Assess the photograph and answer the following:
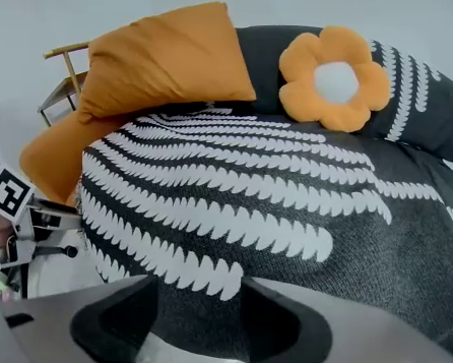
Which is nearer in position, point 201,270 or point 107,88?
point 201,270

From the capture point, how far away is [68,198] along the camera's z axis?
0.961 feet

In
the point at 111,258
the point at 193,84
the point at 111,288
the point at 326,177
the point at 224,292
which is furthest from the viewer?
the point at 193,84

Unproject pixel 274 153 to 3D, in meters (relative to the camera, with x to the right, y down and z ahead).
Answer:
(0.081, -0.047, 0.259)

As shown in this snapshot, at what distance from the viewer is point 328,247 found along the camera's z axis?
0.475 feet

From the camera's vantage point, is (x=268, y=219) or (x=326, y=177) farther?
(x=326, y=177)

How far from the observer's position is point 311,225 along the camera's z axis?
0.16 meters

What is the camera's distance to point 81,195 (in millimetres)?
231

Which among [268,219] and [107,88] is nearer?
[268,219]

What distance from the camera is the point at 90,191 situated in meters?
0.23

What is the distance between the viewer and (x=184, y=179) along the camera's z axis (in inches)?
8.83

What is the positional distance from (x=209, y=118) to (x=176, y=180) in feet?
1.00

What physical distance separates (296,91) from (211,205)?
0.38 metres

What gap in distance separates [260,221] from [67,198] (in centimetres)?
49.4

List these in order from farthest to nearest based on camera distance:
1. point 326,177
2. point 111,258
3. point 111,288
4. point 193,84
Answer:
1. point 193,84
2. point 326,177
3. point 111,258
4. point 111,288

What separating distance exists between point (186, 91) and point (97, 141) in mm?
277

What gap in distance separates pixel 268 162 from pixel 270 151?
1.33 inches

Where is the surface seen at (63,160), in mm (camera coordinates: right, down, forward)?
(-432, -75, 280)

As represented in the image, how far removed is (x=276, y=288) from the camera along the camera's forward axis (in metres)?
0.07

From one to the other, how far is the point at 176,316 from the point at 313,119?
1.659 ft

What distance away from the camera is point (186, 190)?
209 millimetres

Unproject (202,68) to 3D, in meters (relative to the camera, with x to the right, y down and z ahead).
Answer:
(-0.050, -0.281, 0.341)

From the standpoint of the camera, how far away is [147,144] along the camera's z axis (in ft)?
1.08
